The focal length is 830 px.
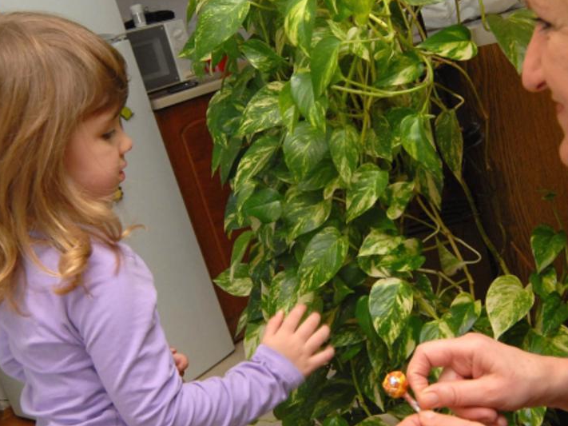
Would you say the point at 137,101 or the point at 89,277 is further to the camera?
the point at 137,101

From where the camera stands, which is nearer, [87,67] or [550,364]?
[550,364]

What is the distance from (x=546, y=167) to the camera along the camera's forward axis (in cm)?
143

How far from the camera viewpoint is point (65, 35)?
3.85 ft

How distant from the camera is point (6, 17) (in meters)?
1.19

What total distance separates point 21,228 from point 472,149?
0.85 m

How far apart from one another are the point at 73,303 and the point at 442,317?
56 centimetres

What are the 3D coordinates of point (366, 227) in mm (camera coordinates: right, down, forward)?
(134, 23, 1343)

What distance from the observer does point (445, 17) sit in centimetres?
152

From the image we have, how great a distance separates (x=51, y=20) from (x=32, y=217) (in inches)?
11.2

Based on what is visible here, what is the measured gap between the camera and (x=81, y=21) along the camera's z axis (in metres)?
2.67

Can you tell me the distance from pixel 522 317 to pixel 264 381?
0.41 m

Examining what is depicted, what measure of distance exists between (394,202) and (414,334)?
20 centimetres

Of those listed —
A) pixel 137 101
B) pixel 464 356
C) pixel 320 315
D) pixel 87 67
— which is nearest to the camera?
pixel 464 356

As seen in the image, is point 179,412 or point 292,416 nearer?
point 179,412

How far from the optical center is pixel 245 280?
1561 millimetres

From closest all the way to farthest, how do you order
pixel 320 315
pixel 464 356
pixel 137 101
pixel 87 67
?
pixel 464 356 < pixel 87 67 < pixel 320 315 < pixel 137 101

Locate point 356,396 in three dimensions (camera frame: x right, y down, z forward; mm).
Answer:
(129, 323, 1459)

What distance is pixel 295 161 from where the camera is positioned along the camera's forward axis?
48.8 inches

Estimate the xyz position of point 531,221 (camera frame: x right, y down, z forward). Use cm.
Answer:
(47, 2, 153)

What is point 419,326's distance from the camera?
1.25 m

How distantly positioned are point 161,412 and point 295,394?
441mm

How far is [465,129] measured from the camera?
1.58 metres
